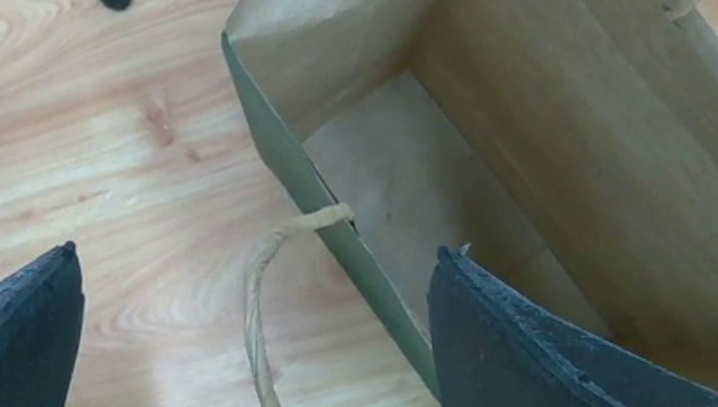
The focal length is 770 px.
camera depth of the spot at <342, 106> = 18 inches.
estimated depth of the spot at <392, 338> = 19 inches.
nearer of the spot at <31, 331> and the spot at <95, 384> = The spot at <31, 331>.
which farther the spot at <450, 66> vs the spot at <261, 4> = The spot at <450, 66>.
